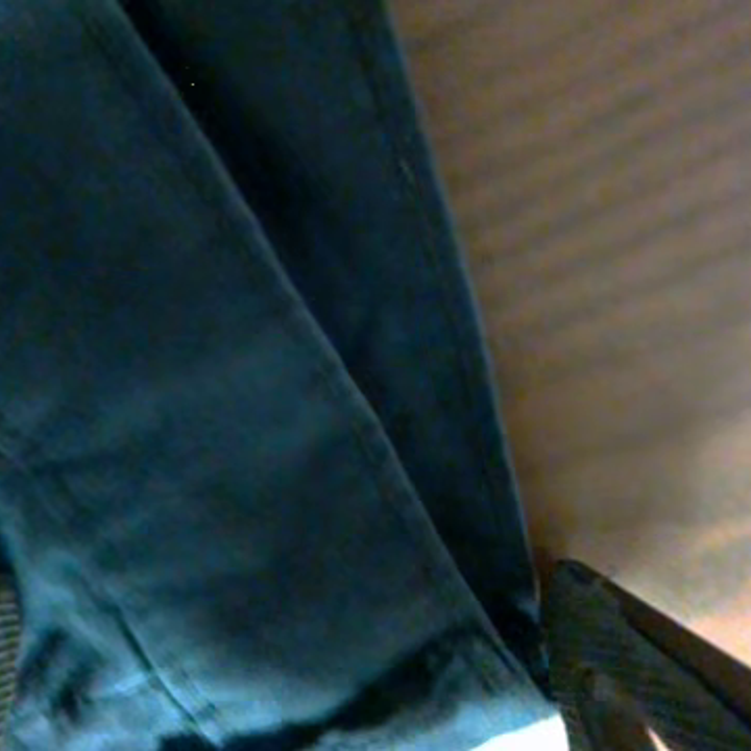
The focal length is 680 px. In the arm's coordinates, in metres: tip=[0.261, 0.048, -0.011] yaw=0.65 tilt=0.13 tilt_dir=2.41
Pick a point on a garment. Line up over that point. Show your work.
Garment: pixel (46, 320)
Spot straight below the gripper: (273, 619)
Offset right in the picture ~ -0.027 m
Offset up in the picture ~ 0.043 m
Picture right, in the arm's axes = (cos(yaw), sin(yaw)) = (cos(0.65), sin(0.65)) = (0.796, 0.605)
Picture up, in the arm's axes = (-sin(yaw), cos(yaw)) = (-0.605, 0.796)
Move = offset right * picture right + offset up * picture up = -0.027 * (0.796, 0.605) + 0.043 * (-0.605, 0.796) = (-0.048, 0.018) m
Goal = tip + move = (0.261, 0.048) + (-0.048, 0.018) = (0.213, 0.066) m
Length of the move = sqrt((-0.048)**2 + 0.018**2) = 0.051 m
Lined up to begin with (within 0.02 m)? 0.051 >= 0.02, so no
